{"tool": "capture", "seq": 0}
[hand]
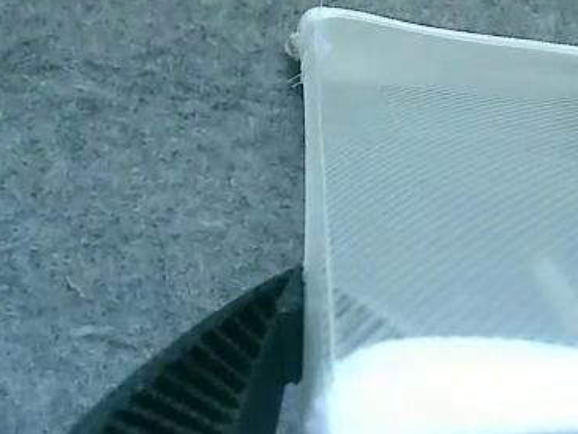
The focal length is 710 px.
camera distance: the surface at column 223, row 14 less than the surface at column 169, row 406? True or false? False.
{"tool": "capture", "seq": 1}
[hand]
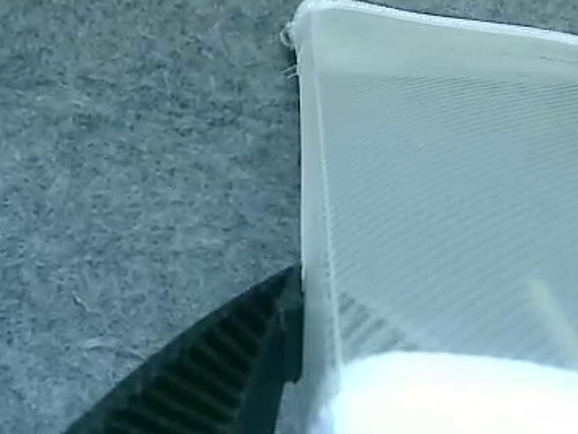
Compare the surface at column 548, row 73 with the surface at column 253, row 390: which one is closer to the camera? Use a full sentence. Checking the surface at column 548, row 73 against the surface at column 253, row 390, the one with less depth is the surface at column 253, row 390.
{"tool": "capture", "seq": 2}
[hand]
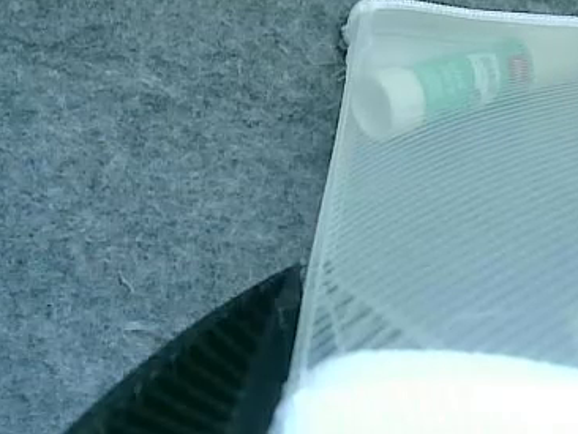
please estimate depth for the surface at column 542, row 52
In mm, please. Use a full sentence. The camera is separated from the surface at column 542, row 52 by 254 mm.
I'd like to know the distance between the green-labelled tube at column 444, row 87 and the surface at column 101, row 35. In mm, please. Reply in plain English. Straight-line distance, the green-labelled tube at column 444, row 87 to the surface at column 101, row 35: 129 mm.
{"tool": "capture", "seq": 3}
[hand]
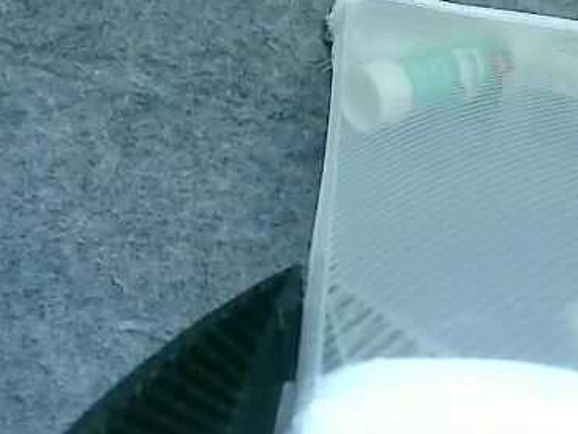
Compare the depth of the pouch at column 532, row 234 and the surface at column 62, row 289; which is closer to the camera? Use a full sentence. In the comparison between the pouch at column 532, row 234 and the surface at column 62, row 289, the closer to the camera is the pouch at column 532, row 234.
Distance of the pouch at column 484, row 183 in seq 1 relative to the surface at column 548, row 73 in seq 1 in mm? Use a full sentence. From the surface at column 548, row 73 in seq 1 to the pouch at column 484, row 183 in seq 1 it is 51 mm.
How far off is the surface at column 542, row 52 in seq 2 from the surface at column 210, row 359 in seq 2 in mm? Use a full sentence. The surface at column 542, row 52 in seq 2 lies at a distance from the surface at column 210, row 359 in seq 2 of about 195 mm.
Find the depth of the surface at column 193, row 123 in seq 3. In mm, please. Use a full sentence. The estimated depth of the surface at column 193, row 123 in seq 3 from the camera is 270 mm.
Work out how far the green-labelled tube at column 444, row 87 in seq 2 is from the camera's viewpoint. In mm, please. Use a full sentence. Looking through the camera, the green-labelled tube at column 444, row 87 in seq 2 is about 252 mm away.
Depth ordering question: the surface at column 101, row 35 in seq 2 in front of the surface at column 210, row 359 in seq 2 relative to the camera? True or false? False.
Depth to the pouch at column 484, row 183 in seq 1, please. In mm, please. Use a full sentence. Looking through the camera, the pouch at column 484, row 183 in seq 1 is about 242 mm away.
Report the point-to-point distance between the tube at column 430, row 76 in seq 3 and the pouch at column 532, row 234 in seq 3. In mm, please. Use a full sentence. In the real scene, the tube at column 430, row 76 in seq 3 and the pouch at column 532, row 234 in seq 3 are separated by 63 mm, point to point.
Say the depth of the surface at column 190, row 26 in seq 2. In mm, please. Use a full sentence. The distance between the camera and the surface at column 190, row 26 in seq 2 comes out to 267 mm.
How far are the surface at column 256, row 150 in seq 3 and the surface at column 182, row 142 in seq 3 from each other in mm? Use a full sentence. The vector from the surface at column 256, row 150 in seq 3 to the surface at column 182, row 142 in seq 3 has a length of 28 mm.
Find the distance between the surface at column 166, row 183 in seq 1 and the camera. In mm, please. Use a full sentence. The surface at column 166, row 183 in seq 1 lies at roughly 277 mm from the camera.
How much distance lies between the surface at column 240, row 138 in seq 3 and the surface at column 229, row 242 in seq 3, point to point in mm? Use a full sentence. The estimated distance from the surface at column 229, row 242 in seq 3 to the surface at column 240, row 138 in seq 3 is 40 mm.
